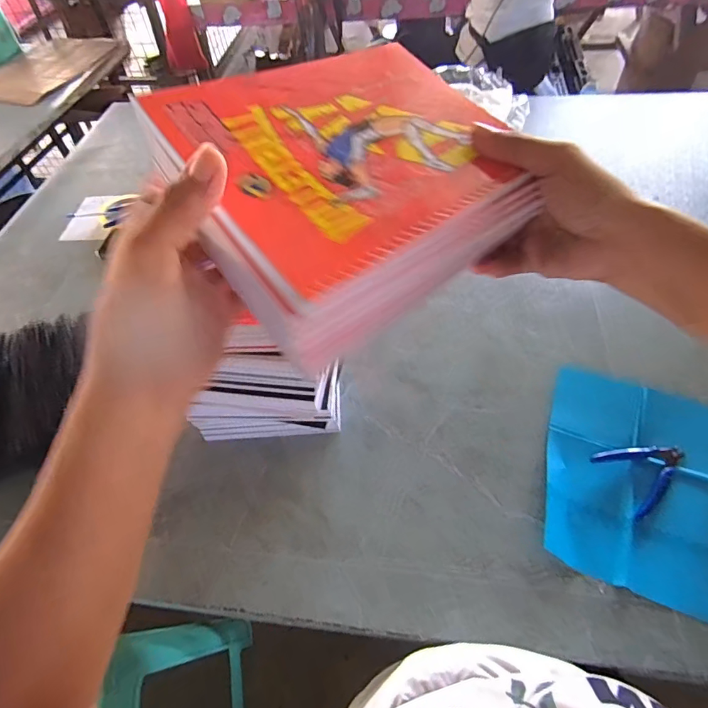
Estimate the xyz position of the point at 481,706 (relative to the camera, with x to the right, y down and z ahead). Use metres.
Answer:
(0.083, 0.231, 0.285)

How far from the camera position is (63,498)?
21.2cm

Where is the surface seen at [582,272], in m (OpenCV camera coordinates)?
(0.142, -0.051, 0.272)

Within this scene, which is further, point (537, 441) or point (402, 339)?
point (402, 339)

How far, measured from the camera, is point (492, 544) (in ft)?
1.752

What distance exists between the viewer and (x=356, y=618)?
50.3 cm

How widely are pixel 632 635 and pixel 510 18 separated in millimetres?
1748

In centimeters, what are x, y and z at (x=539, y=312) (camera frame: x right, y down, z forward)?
(30.9, -7.0, 72.5)

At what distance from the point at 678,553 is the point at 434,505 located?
288 millimetres

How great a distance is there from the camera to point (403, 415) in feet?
2.095

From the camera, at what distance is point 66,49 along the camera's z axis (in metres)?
2.143

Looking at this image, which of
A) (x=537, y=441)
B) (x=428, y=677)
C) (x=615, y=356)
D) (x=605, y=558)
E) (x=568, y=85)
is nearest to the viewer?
(x=428, y=677)

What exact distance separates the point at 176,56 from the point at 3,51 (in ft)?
2.761

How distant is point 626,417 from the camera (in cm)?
60.6

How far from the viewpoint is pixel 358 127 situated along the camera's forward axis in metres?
0.260

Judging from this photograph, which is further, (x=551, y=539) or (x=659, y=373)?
(x=659, y=373)

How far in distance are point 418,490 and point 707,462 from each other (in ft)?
1.241

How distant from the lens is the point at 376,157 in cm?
25.0

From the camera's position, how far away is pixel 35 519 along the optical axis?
21.0cm

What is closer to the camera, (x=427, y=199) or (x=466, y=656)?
(x=427, y=199)

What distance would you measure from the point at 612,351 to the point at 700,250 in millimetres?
483

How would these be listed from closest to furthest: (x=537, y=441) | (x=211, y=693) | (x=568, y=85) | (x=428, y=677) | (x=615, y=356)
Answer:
(x=428, y=677) → (x=537, y=441) → (x=615, y=356) → (x=211, y=693) → (x=568, y=85)

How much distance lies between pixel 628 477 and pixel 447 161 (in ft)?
1.645
